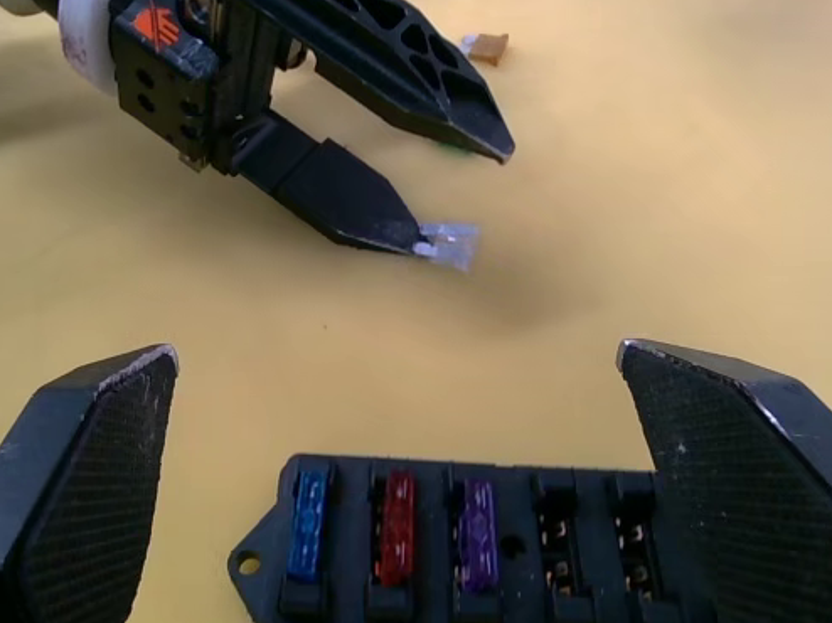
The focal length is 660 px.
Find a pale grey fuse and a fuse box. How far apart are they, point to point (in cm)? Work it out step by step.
Pale grey fuse: pixel (450, 248), depth ≈ 20.5 cm
Fuse box: pixel (475, 571), depth ≈ 11.8 cm
Offset in the image plane ≈ 6.6 cm
Depth offset = 20.5 - 11.8 = 8.7 cm
Total distance = sqrt(offset in the image plane^2 + depth offset^2) = sqrt(6.6^2 + 8.7^2) = 10.9 cm
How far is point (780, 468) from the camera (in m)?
0.067
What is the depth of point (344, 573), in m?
0.125
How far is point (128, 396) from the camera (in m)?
0.084
